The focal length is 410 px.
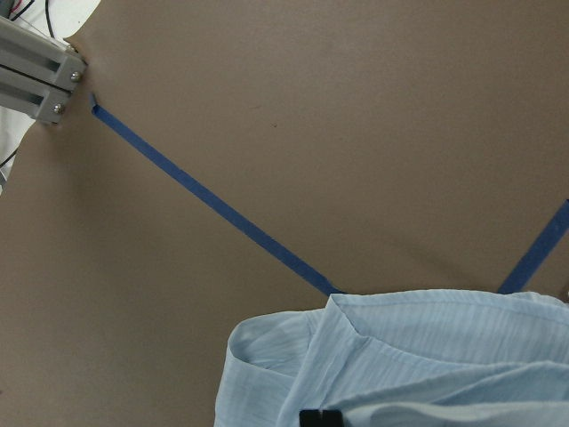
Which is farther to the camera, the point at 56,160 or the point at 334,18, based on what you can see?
the point at 56,160

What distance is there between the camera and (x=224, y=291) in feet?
1.02

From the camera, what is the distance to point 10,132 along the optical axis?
21.89 inches

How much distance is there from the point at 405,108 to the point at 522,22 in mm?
81

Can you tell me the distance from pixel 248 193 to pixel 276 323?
9.6 cm

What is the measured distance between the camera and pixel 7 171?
1.743ft

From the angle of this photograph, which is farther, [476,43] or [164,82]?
[164,82]

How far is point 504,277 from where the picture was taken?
241mm

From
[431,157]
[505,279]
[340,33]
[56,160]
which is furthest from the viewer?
[56,160]

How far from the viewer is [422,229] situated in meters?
0.26

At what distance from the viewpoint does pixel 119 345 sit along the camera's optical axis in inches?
13.53

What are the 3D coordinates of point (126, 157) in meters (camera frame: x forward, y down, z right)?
(0.352, -0.046, -0.136)

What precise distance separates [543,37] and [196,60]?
9.58 inches

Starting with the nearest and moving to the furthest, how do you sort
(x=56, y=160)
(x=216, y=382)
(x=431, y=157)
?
(x=431, y=157), (x=216, y=382), (x=56, y=160)

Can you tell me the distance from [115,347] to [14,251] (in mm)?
150

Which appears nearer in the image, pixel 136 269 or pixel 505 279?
pixel 505 279

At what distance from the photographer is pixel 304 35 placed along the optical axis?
0.30 meters

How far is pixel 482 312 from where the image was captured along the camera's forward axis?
24.3 cm

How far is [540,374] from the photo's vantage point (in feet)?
0.76

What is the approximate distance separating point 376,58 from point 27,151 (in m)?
0.34

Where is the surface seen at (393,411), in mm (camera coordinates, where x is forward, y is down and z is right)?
(236, 114, 62)

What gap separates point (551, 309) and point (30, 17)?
0.68 m

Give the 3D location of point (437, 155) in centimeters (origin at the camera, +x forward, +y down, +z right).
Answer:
(26.1, -3.6, 9.7)
